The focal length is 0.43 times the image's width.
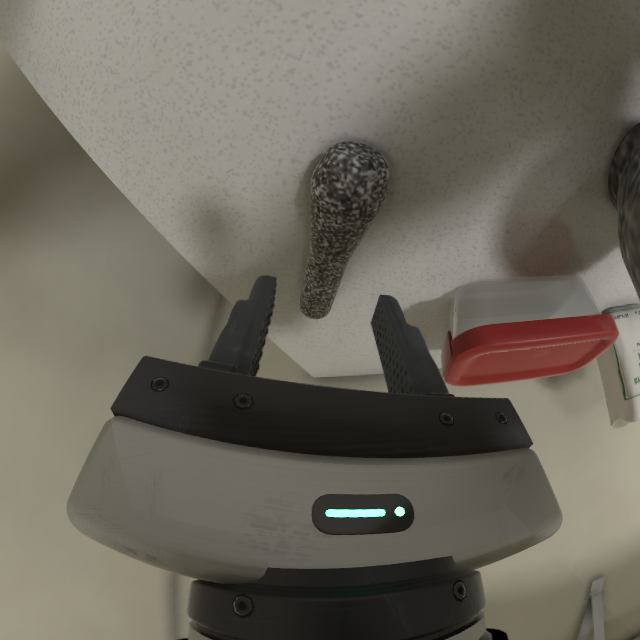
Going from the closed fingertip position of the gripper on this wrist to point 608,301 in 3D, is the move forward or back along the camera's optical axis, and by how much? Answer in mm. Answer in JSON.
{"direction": "forward", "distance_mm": 43}

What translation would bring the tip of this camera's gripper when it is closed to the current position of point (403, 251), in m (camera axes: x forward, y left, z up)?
(0.037, -0.057, 0.039)

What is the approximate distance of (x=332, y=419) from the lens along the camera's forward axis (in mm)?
59

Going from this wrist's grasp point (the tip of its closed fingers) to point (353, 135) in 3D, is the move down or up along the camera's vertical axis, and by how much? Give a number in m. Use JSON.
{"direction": "up", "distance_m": 0.084}

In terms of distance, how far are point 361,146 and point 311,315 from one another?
140mm

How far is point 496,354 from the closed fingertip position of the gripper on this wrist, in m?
0.140

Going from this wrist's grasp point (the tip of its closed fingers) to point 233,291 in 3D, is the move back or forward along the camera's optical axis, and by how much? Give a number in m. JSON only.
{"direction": "forward", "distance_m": 0.099}

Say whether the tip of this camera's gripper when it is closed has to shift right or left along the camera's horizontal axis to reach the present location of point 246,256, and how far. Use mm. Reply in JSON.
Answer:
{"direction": "left", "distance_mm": 61}

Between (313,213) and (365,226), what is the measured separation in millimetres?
27

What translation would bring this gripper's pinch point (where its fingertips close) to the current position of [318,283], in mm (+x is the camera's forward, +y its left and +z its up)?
(32, 4, 14)

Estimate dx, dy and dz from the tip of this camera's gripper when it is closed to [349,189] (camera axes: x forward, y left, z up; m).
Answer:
(-0.042, -0.009, 0.046)

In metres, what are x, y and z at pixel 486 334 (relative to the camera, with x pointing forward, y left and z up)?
(0.167, -0.115, -0.010)

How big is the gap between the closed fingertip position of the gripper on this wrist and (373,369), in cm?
27.0

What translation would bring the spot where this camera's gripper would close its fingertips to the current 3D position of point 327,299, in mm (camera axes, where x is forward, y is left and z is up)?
(51, -2, 4)

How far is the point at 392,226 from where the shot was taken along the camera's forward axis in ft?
0.561

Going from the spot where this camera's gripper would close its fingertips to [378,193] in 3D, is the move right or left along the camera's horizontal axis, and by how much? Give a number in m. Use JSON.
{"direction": "right", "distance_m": 0.023}

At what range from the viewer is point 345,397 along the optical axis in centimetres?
6.5

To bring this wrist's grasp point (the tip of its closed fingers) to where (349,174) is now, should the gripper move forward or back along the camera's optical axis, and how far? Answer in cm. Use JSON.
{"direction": "back", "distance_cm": 4.6}

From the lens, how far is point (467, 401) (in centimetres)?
7.0
